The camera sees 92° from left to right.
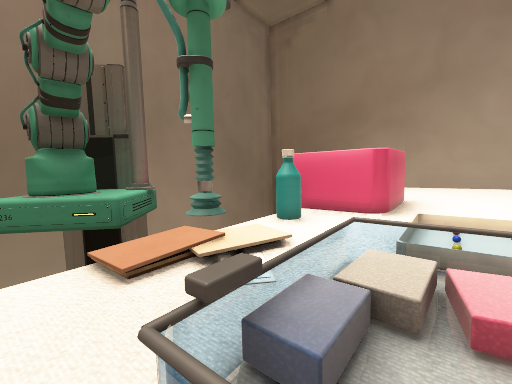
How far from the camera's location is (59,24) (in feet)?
1.543

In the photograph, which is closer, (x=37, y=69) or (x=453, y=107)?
(x=37, y=69)

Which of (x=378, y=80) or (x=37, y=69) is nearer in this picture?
(x=37, y=69)

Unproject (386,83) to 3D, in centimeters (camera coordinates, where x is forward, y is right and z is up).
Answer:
(201.3, 105.8, 88.0)

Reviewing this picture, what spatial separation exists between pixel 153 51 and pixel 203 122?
182.2 cm

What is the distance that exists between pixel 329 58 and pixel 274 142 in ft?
3.094

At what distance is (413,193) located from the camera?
1042mm

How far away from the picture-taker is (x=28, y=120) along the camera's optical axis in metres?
0.609

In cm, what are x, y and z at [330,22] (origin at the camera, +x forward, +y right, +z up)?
(224.8, 67.4, 153.4)

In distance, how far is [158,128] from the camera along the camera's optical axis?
1.698 m

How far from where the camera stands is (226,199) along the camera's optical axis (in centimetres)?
223.4

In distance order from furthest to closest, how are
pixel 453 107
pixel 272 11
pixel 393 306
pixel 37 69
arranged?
pixel 272 11 > pixel 453 107 > pixel 37 69 > pixel 393 306

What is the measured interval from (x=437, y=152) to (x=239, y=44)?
1898 mm

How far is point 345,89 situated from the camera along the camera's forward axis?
2.216 metres

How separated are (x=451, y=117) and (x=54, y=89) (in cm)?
224.0

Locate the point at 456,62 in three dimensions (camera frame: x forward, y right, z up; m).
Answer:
(1.737, 1.402, 0.906)

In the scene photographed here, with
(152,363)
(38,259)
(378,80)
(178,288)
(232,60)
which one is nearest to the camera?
(152,363)

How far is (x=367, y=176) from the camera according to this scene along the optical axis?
1.977 ft

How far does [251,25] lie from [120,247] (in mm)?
2694

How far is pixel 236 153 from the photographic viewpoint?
2.316 metres

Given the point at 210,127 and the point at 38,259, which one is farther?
the point at 38,259

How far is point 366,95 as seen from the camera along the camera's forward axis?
2113 millimetres

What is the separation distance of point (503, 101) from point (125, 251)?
2291 mm
